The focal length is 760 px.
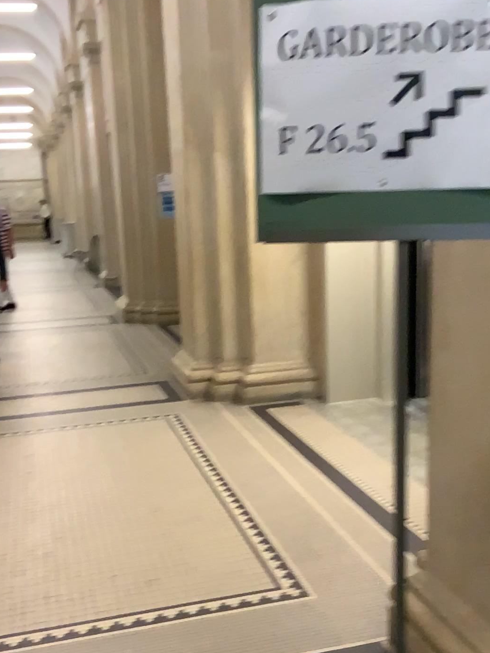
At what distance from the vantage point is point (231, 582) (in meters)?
2.96

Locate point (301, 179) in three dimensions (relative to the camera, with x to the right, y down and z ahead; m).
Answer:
(0.09, -0.25, 1.28)

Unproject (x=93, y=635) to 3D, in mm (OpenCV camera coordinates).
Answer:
(-531, 1082, 2591)

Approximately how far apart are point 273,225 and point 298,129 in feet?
0.52

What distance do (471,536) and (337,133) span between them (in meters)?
1.38

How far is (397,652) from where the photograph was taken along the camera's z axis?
2459 millimetres

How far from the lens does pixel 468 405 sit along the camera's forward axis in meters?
2.13

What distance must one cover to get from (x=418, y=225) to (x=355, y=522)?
8.07ft

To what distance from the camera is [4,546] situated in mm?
3297

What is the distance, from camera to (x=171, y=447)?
4573 millimetres

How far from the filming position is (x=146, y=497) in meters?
3.83

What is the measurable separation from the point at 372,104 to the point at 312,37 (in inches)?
5.7

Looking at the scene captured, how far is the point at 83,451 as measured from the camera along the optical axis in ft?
14.9

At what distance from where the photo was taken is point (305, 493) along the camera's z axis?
380cm

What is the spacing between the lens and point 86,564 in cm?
312

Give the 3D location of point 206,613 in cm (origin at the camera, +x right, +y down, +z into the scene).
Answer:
(-14, 105, 272)
